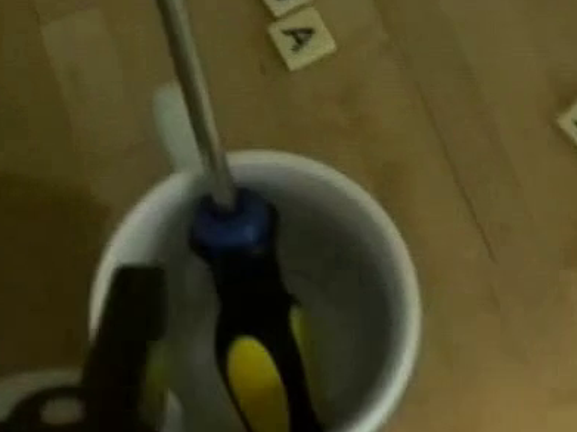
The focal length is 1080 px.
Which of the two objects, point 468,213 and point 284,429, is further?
point 468,213

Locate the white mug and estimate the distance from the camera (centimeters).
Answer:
[360,249], 28.2 centimeters

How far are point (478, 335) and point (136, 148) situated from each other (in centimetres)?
13.5

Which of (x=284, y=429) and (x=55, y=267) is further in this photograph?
(x=55, y=267)

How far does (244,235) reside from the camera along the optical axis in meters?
0.270

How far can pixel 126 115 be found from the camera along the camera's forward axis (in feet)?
1.266

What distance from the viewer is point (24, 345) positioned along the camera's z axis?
0.368 metres

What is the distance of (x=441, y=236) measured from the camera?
0.369 metres

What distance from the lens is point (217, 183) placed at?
27.1cm

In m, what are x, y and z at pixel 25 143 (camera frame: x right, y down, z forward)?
(-0.095, -0.026, 0.385)

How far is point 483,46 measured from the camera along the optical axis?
0.385 meters

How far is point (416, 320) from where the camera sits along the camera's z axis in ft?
0.878

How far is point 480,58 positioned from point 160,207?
0.511ft

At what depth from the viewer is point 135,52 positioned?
39.1 cm

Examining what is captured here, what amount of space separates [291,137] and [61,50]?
91mm

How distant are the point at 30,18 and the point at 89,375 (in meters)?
0.295

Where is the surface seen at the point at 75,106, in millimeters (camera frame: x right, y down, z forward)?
(-77, -40, 388)

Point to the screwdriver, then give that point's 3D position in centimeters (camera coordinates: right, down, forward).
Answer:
(226, 249), at (-1.6, 0.8, 27.1)
